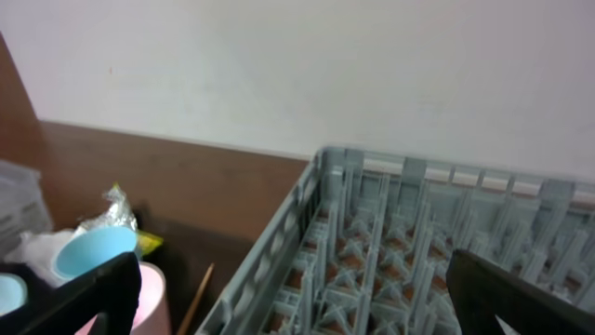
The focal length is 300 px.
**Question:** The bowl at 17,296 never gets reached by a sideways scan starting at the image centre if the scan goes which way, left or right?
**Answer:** Right

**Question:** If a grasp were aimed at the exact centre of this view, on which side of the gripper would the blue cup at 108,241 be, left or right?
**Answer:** Left

